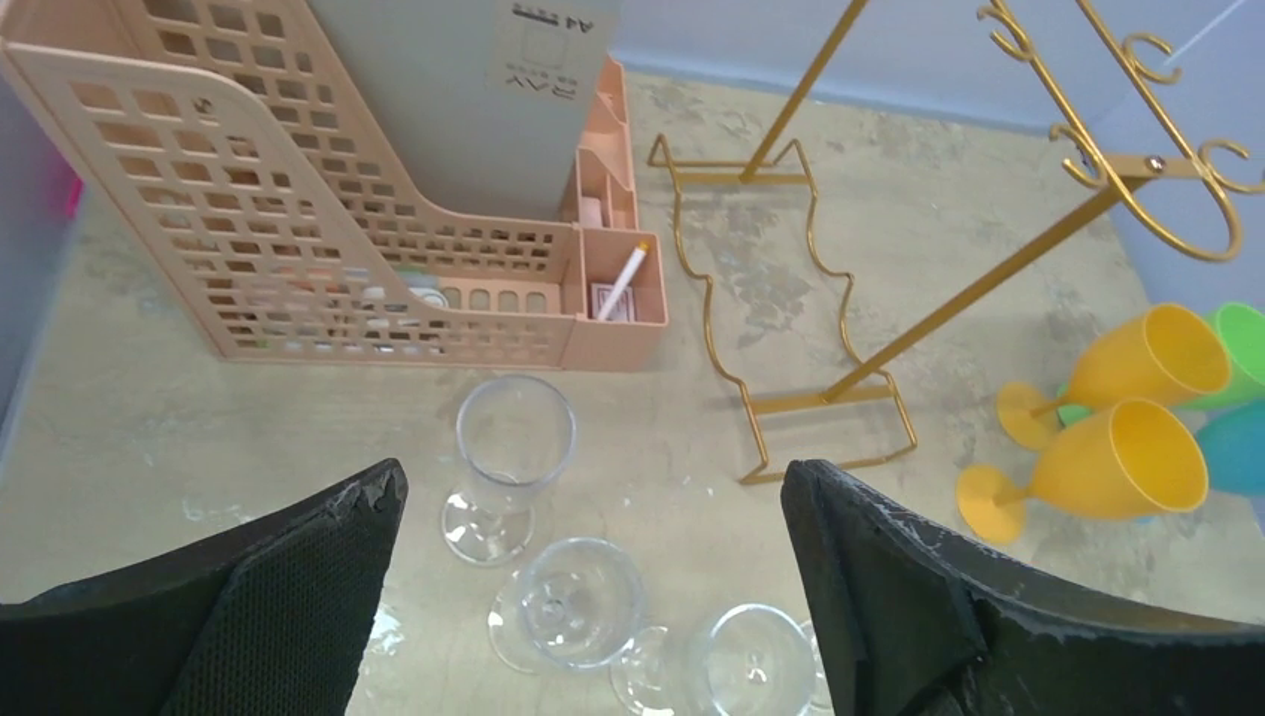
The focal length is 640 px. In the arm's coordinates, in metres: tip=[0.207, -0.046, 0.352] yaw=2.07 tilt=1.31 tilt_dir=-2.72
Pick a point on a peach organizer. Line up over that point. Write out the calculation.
Peach organizer: pixel (191, 96)
Spot straight below the gripper: (526, 578)
Error right in the image: about -0.158 m
Error up in the image: about 0.168 m
Image right, in the arm's axes = (cos(yaw), sin(yaw)) = (cos(2.07), sin(2.07)) = (-0.479, 0.878)
Image up, in the arm's axes = (-sin(yaw), cos(yaw)) = (-0.878, -0.479)
Move = error right * image right + error up * image up = -0.158 * (-0.479, 0.878) + 0.168 * (-0.878, -0.479) = (-0.072, -0.219) m
Target = tip + move = (0.207, -0.046) + (-0.072, -0.219) = (0.135, -0.265) m
Distance to move = sqrt((-0.072)^2 + (-0.219)^2) = 0.231 m
Lined up before the move (within 0.02 m)? 0.231 >= 0.02, so no
